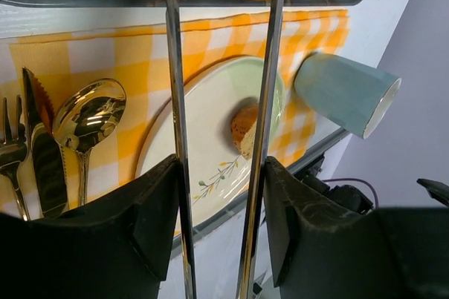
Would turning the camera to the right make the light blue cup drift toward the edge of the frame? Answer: No.
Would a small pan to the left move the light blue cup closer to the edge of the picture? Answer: Yes.
